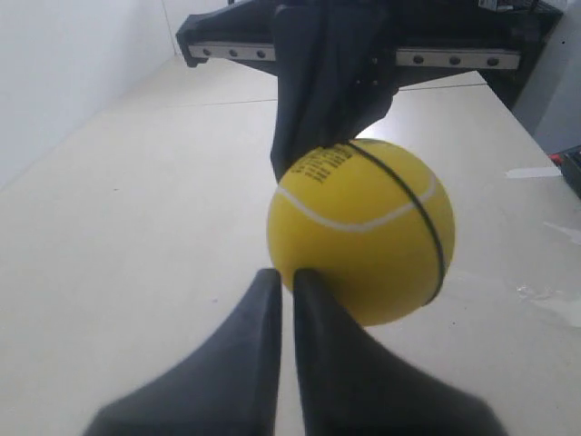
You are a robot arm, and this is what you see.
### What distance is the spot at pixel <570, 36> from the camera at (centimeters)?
approximately 96.1 centimeters

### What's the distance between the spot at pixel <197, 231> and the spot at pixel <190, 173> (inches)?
approximately 5.4 inches

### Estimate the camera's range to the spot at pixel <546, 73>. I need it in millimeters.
approximately 1053 millimeters

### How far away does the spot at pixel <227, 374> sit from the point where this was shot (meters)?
approximately 0.066 meters

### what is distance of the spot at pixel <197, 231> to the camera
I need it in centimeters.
approximately 47.7 centimeters

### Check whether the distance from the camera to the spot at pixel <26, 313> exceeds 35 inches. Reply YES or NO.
NO

